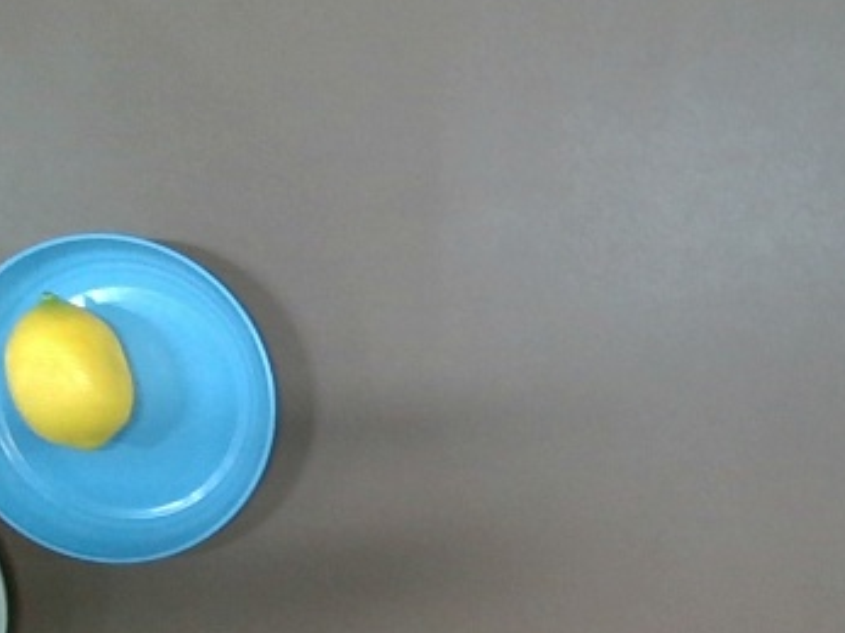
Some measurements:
Suppose a drawer is sized exactly for the lemon. Could the blue plate at <135, 500> go in it? Answer: no
To shove the lemon toward the middle of the image, which side of it do you press on, right or left? Answer: left
When the lemon is dragged toward the photo's centre, which side of it leads, right or left? Answer: right
If the image centre were the origin and the x-axis pointed right, would the blue plate at <135, 500>'s x value be positive or negative? Answer: negative
Could the robot's hand more easily wrap fully around the blue plate at <135, 500> than around the lemon? Answer: no
